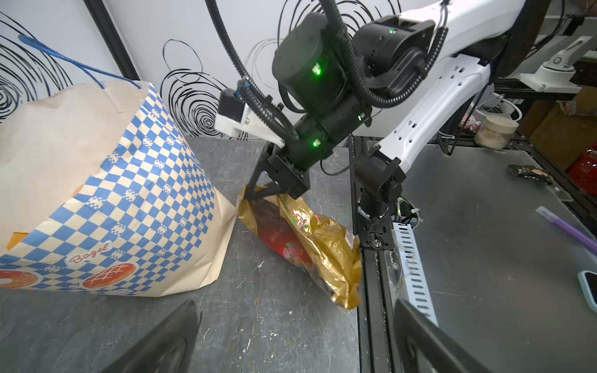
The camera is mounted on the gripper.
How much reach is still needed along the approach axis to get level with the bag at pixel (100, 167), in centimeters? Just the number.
14.6
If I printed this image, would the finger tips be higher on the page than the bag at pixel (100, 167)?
no
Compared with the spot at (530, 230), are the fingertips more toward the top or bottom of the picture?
bottom
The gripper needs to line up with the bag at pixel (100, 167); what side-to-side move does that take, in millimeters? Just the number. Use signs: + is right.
-204
